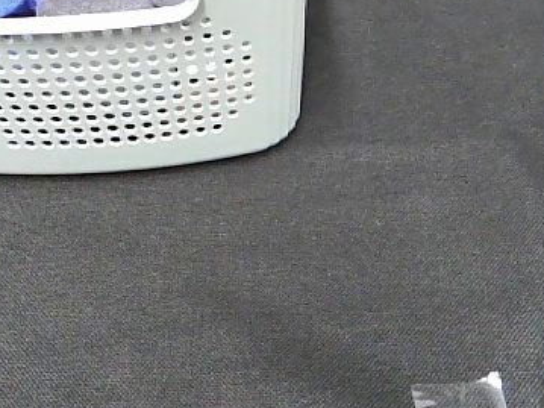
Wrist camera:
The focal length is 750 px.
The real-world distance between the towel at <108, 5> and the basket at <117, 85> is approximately 5 centimeters.
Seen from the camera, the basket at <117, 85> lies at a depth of 41 centimeters.
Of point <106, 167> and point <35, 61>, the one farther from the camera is point <106, 167>.
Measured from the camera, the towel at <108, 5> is 37 centimeters away.
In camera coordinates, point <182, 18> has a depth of 38 centimeters.
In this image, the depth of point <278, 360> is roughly 39 centimeters.
